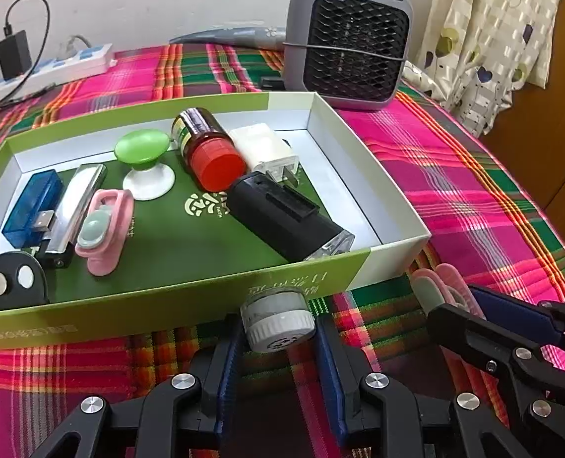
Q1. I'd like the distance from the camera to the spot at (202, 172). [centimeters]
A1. approximately 15.9 cm

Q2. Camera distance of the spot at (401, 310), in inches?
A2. approximately 5.6 in

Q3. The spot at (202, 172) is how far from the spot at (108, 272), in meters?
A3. approximately 0.072 m

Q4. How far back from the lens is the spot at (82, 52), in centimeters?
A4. approximately 31.0 cm

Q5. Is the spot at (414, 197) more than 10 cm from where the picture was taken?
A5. yes

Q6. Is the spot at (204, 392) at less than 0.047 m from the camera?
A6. no

